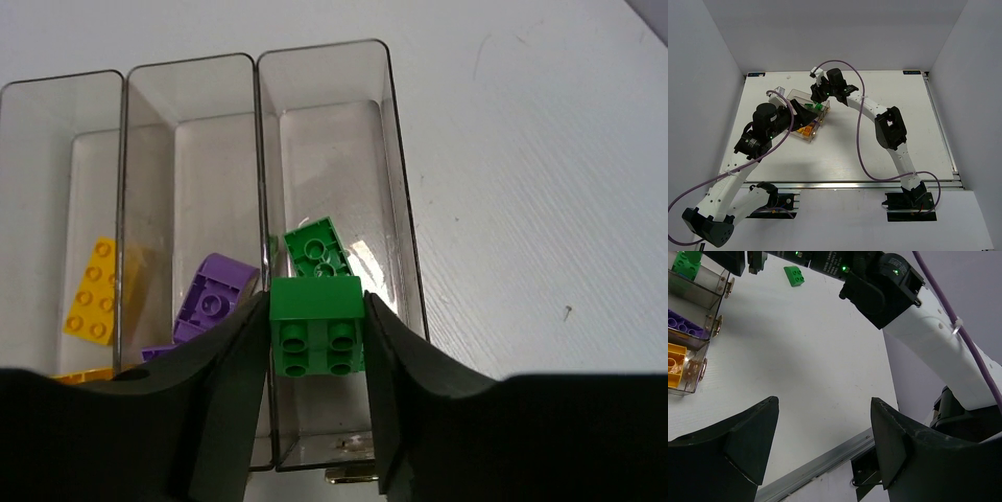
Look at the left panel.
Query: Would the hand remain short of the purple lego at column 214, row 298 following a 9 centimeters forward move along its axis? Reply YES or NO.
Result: NO
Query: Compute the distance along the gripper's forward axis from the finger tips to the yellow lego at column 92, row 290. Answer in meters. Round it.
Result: 0.06 meters
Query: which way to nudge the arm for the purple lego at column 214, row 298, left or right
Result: left
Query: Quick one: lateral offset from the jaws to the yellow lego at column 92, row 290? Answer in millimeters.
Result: left: 147 millimeters
